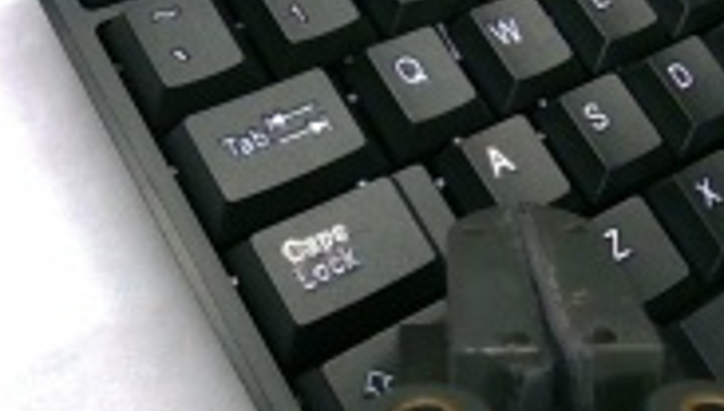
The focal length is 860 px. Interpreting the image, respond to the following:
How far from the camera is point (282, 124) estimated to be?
0.12m

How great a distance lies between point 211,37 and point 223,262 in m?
0.03

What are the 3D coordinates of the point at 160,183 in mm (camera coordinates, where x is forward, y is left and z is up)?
(118, 27, 3)

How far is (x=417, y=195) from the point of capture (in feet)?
0.39

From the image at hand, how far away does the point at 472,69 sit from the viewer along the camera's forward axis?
13.4 centimetres

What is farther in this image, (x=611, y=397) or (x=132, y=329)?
(x=132, y=329)

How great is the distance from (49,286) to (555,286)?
7.6cm

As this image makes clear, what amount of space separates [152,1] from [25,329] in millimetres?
49

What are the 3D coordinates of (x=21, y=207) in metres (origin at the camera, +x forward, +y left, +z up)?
(0.127, 0.048, 0.000)

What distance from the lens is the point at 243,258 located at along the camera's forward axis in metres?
0.11

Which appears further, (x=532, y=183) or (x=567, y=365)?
(x=532, y=183)

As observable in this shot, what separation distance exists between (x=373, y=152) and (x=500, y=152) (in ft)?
0.06

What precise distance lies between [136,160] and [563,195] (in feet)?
0.20

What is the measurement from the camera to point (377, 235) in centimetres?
11.5

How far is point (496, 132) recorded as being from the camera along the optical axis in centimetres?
12.4

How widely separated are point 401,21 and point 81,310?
0.206ft

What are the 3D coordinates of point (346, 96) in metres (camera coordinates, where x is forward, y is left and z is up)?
(0.129, 0.002, 0.016)

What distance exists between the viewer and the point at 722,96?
13.4 centimetres

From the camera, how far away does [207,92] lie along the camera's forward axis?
12.3 centimetres

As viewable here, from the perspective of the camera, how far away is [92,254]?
12.6 cm
